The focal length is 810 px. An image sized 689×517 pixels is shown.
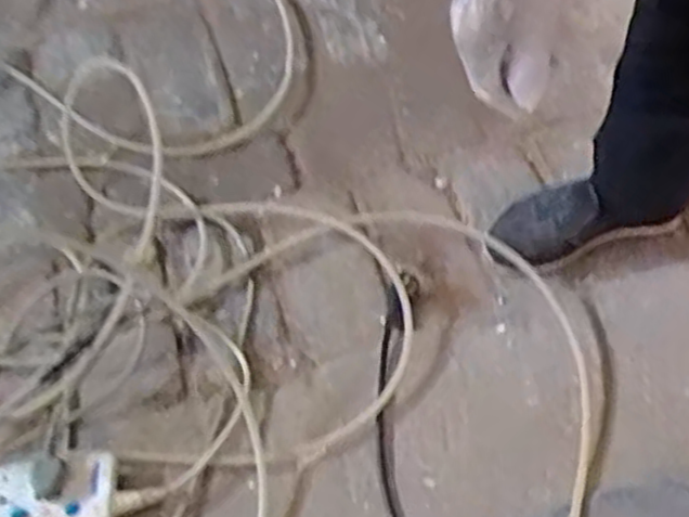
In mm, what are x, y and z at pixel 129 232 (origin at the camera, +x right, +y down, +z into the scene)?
(-278, -34, 1066)

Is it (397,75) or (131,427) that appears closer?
(131,427)

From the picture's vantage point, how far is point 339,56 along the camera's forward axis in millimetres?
1243

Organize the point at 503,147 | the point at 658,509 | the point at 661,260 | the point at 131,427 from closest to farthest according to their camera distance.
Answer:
the point at 658,509, the point at 131,427, the point at 661,260, the point at 503,147

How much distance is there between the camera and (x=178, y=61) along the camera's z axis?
1236mm

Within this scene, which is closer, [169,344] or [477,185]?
[169,344]

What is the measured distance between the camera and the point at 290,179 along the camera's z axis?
3.642ft

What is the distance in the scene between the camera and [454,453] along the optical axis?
0.88 meters

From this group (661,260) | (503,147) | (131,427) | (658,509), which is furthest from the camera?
(503,147)

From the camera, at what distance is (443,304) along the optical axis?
1.00 meters

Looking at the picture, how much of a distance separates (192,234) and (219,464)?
0.34 metres

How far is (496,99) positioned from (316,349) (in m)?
0.45

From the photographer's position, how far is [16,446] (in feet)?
2.96

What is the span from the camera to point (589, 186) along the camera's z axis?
1013 millimetres

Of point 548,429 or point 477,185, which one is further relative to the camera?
point 477,185

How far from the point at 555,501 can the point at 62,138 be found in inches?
30.92

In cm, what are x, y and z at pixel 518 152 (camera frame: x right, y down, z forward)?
(24.9, -15.2, 113.7)

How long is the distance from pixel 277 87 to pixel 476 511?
2.183ft

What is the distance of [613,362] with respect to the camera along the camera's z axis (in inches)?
36.19

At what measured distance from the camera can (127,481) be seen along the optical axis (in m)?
0.85

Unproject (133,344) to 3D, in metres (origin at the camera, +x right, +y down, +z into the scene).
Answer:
(-0.245, 0.099, 0.966)

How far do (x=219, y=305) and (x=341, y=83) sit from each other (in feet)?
1.35

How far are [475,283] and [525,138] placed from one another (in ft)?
0.87
